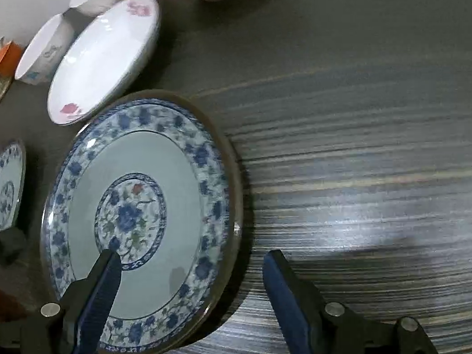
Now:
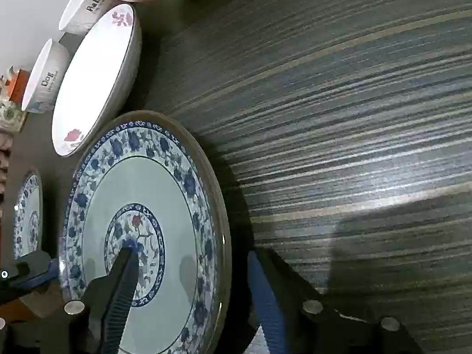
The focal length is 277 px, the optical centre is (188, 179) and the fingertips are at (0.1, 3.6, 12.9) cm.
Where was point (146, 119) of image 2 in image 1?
[163, 98]
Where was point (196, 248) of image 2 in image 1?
[202, 210]
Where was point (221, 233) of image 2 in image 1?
[235, 197]
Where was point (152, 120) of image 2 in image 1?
[169, 99]
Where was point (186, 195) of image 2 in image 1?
[195, 165]
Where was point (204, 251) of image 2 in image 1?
[211, 212]
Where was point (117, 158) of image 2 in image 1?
[122, 131]
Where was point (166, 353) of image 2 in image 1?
[160, 312]
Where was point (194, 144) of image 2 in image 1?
[213, 121]
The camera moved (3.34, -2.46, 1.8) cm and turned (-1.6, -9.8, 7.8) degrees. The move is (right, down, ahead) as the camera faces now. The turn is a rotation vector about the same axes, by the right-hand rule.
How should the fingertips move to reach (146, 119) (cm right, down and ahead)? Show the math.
Match in image 1: (163, 98)
Lens distortion: small
Without the rotation = (163, 98) rotated by (1.6, 9.8, -7.8) degrees = (199, 91)
Shift in x = 199 - 146 = 53 px
Pixels from centre = 199 - 188 = 11 px
Depth = (focal length * move right - pixels from centre * move ahead) / shift = (277 * 3.34 - 11 * 1.8) / 53 = (925.18 - 19.8) / 53 = 905.38 / 53 = 17.1 cm
Right of the camera = (x - centre x) * depth / focal length = (146 - 188) * 17.1 / 277 = -2.6 cm
Down from the camera = (y - centre y) * depth / focal length = (119 - 179) * 17.1 / 277 = -3.7 cm
Offset = (right, down, depth) - fingertips = (-2.6, -3.7, 17.1) - (0.1, 3.6, 12.9) = (-2.7, -7.3, 4.2) cm
Between the fingers? no
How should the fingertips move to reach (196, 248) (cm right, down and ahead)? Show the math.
Match in image 1: (202, 210)
Lens distortion: small
Without the rotation = (202, 210) rotated by (1.6, 9.8, -7.8) degrees = (254, 197)
Shift in x = 254 - 196 = 58 px
Pixels from centre = 254 - 188 = 66 px
Depth = (focal length * move right - pixels from centre * move ahead) / shift = (277 * 3.34 - 66 * 1.8) / 58 = (925.18 - 118.8) / 58 = 806.38 / 58 = 13.9 cm
Right of the camera = (x - centre x) * depth / focal length = (196 - 188) * 13.9 / 277 = 0.4 cm
Down from the camera = (y - centre y) * depth / focal length = (248 - 179) * 13.9 / 277 = 3.5 cm
Offset = (right, down, depth) - fingertips = (0.4, 3.5, 13.9) - (0.1, 3.6, 12.9) = (0.3, -0.1, 1.0) cm
Between the fingers? maybe
